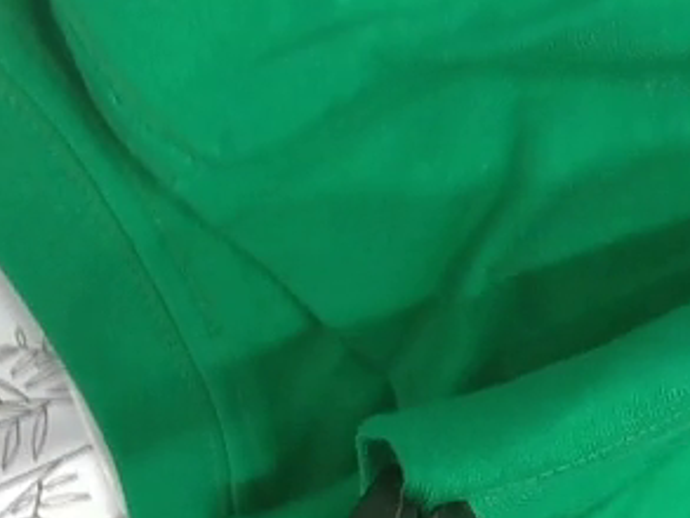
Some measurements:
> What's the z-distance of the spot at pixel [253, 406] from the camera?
0.178 m from the camera.
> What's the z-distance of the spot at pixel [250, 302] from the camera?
0.174 m from the camera.
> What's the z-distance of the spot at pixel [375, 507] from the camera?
0.120 m from the camera.
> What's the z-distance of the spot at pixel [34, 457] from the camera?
0.170 m from the camera.
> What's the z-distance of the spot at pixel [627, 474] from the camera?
0.208 m from the camera.
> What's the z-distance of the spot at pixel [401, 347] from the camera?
0.186 m from the camera.
